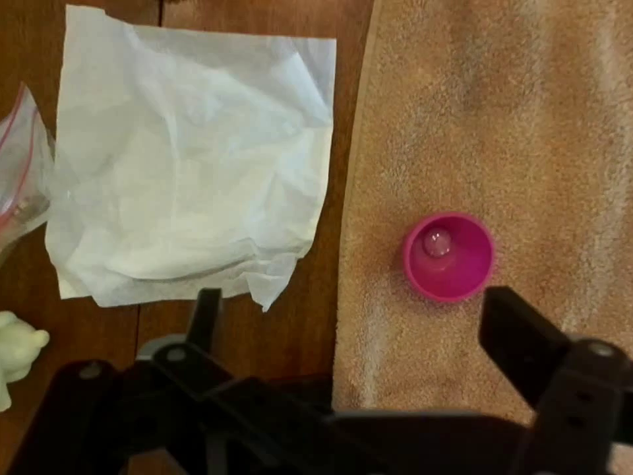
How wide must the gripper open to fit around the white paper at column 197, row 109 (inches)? 7 in
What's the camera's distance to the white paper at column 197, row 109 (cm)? 31 cm
